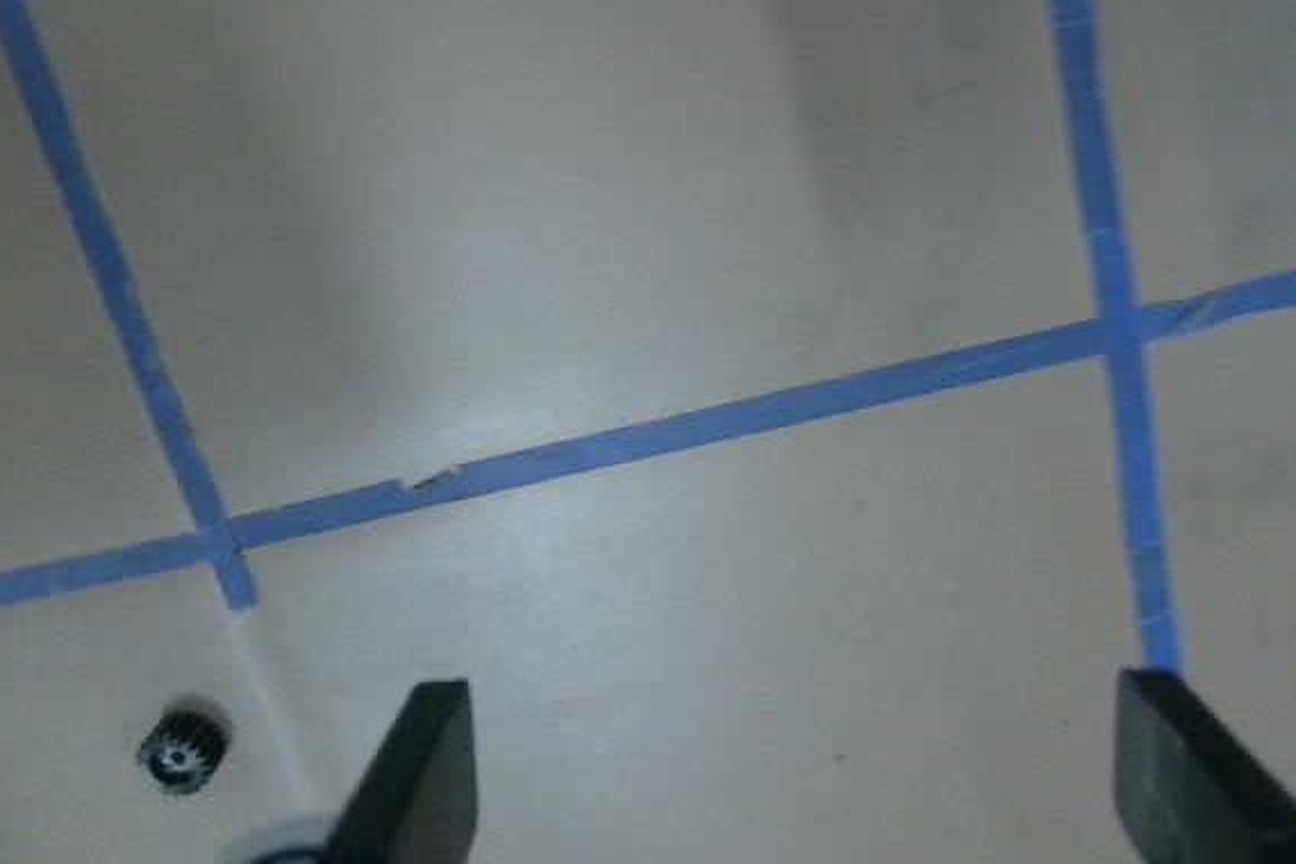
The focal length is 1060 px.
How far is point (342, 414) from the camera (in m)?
0.281
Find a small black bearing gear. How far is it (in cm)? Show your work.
Pixel: (183, 751)
Opposite edges: (155, 779), (213, 722)
Apparent size = √((213 - 155)² + (779 - 722)²) = 81 px
Real size ≈ 2.4 cm
Distance = focal length × real size / apparent size = 1060 × 2.4 / 81 = 31.4 cm
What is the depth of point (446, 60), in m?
0.253
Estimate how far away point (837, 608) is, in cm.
29.3
